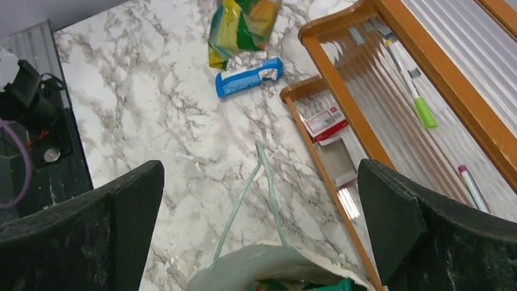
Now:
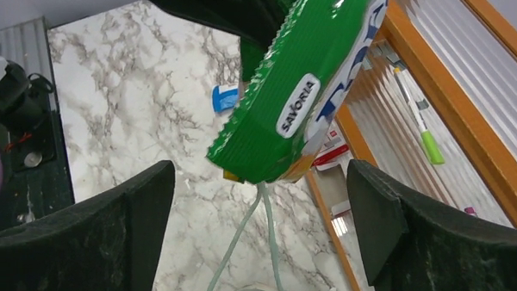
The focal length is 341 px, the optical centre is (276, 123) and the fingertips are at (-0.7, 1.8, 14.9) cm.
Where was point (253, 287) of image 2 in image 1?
[260, 243]
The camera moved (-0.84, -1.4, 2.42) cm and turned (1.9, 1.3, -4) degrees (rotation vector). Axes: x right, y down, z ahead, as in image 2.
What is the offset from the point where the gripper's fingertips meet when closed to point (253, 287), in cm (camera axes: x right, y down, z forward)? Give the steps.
Match in image 1: (260, 243)
Lens distortion: small
Corrected for the turn = (260, 243) rotated by (-1.9, -1.3, 4) degrees = (243, 254)
Disparity in y = 254 − 287 = -33 px
Pixels from centre = 254 − 123 = 131 px
Depth = (focal length × move down − pixels from centre × move ahead) ÷ disparity = (341 × (-1.4) − 131 × 2.42) ÷ (-33) = (-477.4 − 317.02) ÷ (-33) = -794.42 ÷ (-33) = 24.1 cm
Right of the camera = (x − centre x) × depth ÷ focal length = (253 − 276) × 24.1 ÷ 341 = -1.6 cm
Down from the camera = (y − centre y) × depth ÷ focal length = (287 − 123) × 24.1 ÷ 341 = 11.6 cm
Offset = (right, down, depth) − fingertips = (-1.6, 11.6, 24.1) − (-0.7, 1.8, 14.9) = (-0.9, 9.8, 9.2) cm
Between the fingers? no
